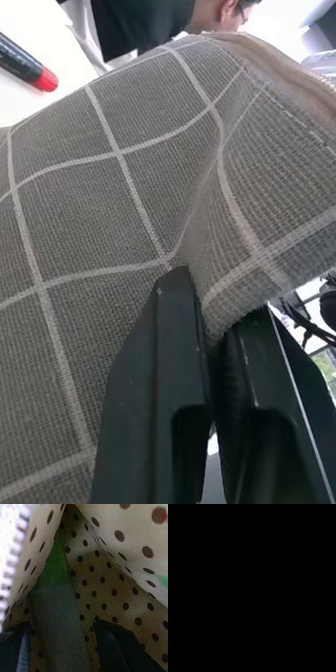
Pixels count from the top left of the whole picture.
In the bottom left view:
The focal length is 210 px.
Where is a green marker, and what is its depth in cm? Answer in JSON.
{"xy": [59, 637], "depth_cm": 10.5}
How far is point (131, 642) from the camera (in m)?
0.07
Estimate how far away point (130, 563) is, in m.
0.08
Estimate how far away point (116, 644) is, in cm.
7.5
